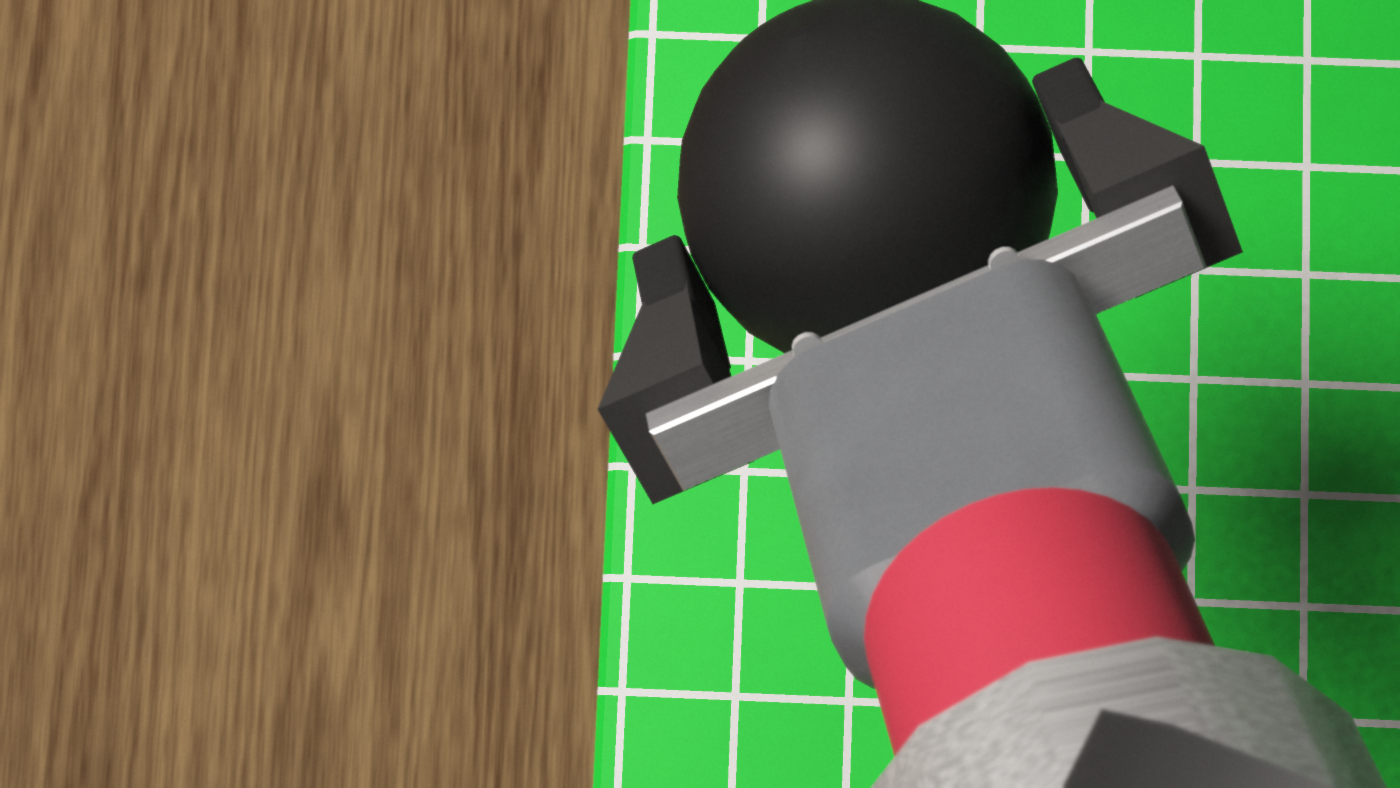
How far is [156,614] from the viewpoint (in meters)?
1.40

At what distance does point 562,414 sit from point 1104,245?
1.01 meters

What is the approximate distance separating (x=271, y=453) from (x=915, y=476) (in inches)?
42.12

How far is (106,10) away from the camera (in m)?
1.45

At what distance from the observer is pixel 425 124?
1.44m

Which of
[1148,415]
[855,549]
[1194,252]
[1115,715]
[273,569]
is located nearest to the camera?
[1115,715]

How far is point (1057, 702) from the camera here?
298 mm

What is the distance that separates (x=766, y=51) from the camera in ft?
1.44

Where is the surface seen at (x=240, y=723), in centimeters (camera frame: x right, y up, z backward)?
(-24.7, -17.7, -138.7)

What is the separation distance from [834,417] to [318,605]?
1037 mm

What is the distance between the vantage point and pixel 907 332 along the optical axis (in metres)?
0.40

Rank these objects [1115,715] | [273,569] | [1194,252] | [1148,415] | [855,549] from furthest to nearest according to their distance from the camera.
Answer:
[273,569] → [1148,415] → [1194,252] → [855,549] → [1115,715]

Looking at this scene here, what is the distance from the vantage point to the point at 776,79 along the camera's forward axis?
0.43 metres

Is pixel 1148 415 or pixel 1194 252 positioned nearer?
pixel 1194 252

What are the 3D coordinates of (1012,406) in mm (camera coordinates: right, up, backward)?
(46, -2, -376)

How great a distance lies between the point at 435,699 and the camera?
4.555 feet

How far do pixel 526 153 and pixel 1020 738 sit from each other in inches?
45.60

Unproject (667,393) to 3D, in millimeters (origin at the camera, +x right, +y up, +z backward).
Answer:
(-5, 0, -421)

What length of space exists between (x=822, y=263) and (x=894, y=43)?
39 mm

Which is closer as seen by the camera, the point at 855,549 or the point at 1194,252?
the point at 855,549

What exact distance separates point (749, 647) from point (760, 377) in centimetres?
24.4

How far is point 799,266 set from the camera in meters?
0.43
